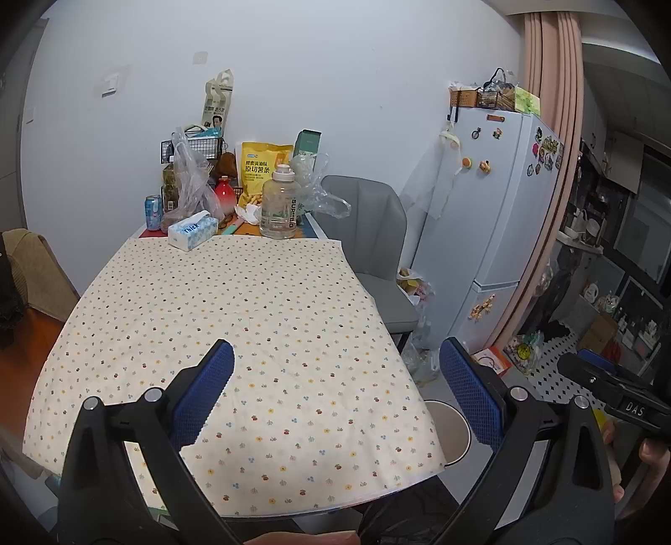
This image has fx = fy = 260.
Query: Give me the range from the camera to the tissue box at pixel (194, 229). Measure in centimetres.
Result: 63.7 cm
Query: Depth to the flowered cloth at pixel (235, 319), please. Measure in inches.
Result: 17.9 in
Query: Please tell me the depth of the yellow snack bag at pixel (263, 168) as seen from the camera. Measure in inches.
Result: 35.7 in
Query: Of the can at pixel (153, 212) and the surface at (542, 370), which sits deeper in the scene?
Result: The surface at (542, 370)
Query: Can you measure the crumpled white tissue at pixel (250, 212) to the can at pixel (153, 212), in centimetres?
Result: 36.4 cm
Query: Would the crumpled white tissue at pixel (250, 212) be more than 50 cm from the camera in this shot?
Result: Yes
